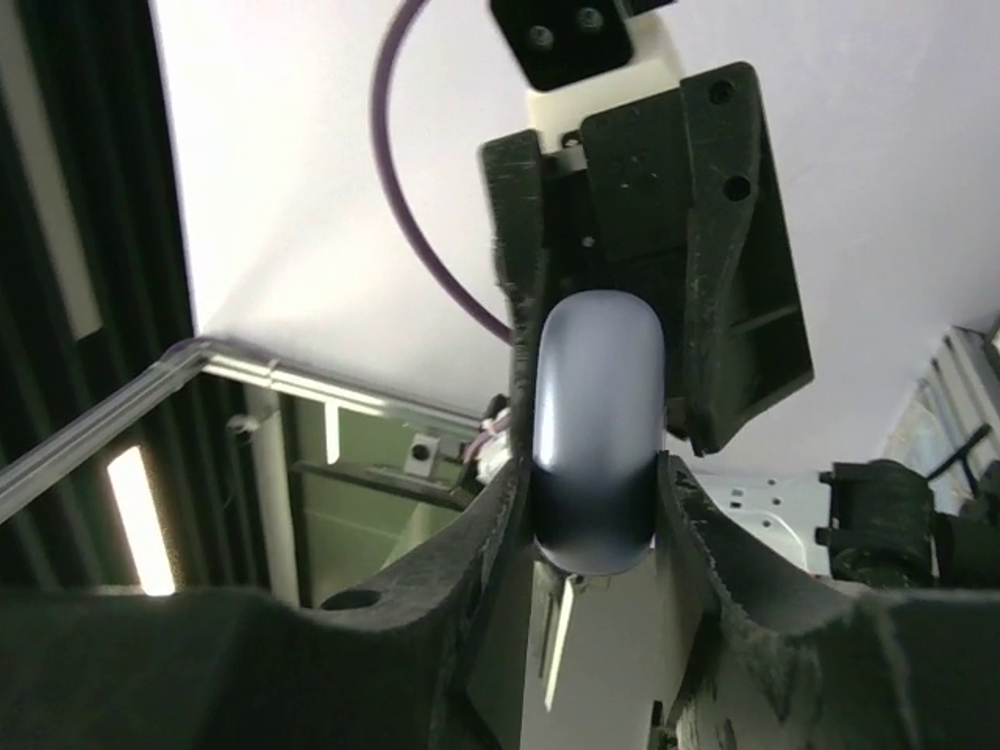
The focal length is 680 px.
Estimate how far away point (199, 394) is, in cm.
273.1
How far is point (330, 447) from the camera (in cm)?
319.3
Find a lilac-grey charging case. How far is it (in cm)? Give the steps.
Position in the image: (599, 375)
Opposite edges: (592, 575), (605, 291)
Apparent span = sqrt((605 - 592)**2 + (575 - 291)**2) = 284 px
Real span ~ 6.0 cm
Depth = focal length * real span / apparent span = 680 * 6.0 / 284 = 14.4 cm
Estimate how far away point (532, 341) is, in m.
0.193
